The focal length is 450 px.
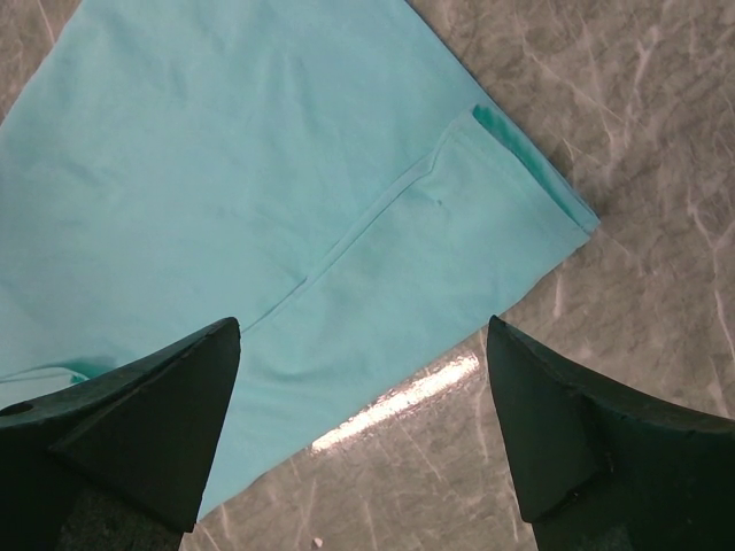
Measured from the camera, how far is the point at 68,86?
0.335 meters

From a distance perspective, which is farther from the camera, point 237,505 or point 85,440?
point 237,505

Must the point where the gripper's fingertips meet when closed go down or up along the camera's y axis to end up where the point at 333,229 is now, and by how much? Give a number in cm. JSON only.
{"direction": "up", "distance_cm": 4.7}

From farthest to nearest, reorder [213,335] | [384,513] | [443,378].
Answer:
[384,513], [443,378], [213,335]

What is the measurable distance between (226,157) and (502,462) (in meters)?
0.267

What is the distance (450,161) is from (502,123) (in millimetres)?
34

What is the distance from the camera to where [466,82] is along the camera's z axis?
249mm

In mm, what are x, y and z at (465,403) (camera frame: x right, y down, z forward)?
(55, 81, 281)

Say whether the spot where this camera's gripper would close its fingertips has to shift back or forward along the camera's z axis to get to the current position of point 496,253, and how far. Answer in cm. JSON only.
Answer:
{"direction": "forward", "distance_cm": 11.0}

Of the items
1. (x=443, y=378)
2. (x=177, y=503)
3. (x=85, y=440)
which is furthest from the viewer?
(x=443, y=378)

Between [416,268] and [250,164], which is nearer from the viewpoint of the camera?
[416,268]

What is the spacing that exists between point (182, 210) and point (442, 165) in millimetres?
189

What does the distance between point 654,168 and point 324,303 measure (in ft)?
0.669

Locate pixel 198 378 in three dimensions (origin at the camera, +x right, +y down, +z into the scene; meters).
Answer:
(-0.046, 0.027, 0.115)

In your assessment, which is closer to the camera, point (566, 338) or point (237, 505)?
point (566, 338)

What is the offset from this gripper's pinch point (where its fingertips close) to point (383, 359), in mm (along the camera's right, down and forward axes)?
(9, 37, 143)

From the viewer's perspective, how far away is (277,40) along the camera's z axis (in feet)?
0.916

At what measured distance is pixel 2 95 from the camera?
1.171 ft

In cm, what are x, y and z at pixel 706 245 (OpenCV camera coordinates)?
(16.8, -1.5, 22.7)

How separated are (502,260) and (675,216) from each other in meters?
0.089

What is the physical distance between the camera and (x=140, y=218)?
1.098 ft

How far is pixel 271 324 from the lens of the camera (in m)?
0.314

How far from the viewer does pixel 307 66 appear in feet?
0.905

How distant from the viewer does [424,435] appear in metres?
0.293

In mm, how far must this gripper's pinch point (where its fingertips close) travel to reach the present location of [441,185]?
140

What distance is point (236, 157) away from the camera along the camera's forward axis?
11.87 inches

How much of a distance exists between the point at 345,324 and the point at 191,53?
208mm
